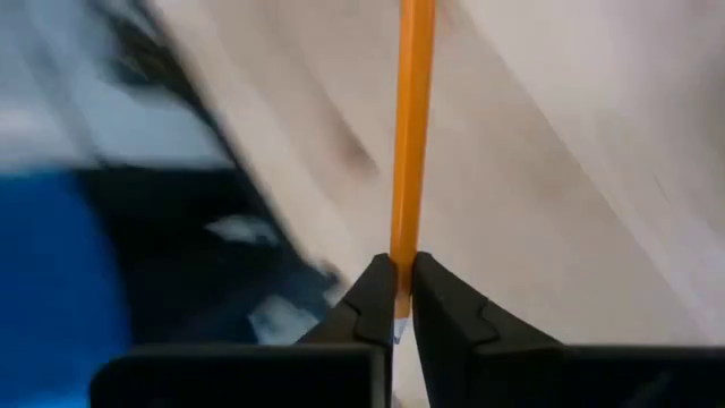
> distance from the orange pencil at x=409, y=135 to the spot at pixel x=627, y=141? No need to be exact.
0.14 meters
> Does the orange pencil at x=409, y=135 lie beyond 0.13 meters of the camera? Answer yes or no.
No
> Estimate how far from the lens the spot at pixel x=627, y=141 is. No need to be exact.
0.17 meters
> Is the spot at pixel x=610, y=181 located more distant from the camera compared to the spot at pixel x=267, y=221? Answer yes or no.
No
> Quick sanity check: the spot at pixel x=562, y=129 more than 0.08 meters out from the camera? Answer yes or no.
Yes
